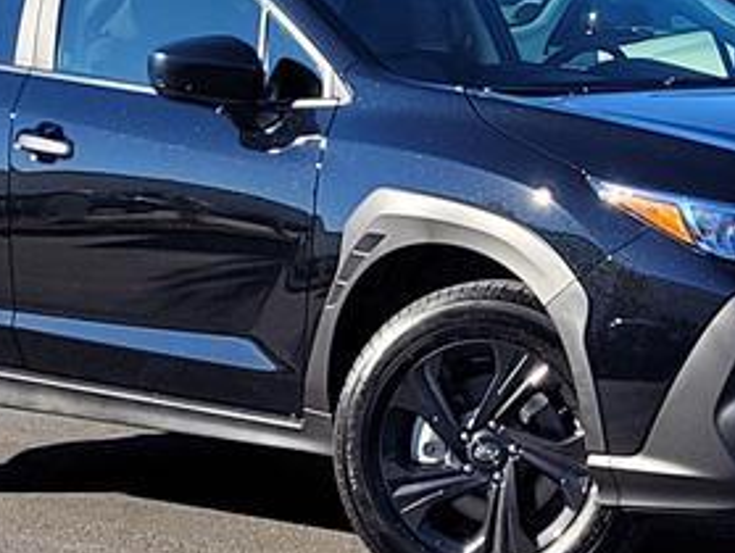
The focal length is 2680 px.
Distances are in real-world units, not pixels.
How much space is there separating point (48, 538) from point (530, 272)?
1819mm

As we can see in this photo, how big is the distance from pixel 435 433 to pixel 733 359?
33.0 inches

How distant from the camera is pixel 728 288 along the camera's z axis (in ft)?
18.8

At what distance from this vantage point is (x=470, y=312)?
6.15 m

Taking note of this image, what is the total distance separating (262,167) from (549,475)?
3.64ft

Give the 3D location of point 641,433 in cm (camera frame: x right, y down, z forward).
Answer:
(60, 34, 586)

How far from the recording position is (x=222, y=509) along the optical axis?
24.8 ft

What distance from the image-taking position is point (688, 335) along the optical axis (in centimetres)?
578

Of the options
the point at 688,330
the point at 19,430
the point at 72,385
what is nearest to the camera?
the point at 688,330

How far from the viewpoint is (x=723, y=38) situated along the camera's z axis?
7269mm

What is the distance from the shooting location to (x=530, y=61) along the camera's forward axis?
6777mm

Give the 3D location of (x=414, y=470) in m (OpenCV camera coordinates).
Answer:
(0.11, 0.45, 6.29)

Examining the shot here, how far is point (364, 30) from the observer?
6761 millimetres

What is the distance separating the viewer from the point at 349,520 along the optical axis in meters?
6.96

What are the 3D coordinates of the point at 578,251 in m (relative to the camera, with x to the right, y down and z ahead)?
(0.47, -0.06, 5.96)

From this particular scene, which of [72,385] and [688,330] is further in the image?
[72,385]

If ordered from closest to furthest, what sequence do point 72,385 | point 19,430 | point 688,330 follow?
point 688,330 < point 72,385 < point 19,430

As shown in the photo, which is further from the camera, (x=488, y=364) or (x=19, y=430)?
(x=19, y=430)

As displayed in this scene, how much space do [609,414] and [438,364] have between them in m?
0.51

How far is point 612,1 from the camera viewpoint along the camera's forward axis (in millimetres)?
7238

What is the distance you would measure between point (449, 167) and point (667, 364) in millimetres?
774

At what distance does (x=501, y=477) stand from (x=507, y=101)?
909mm
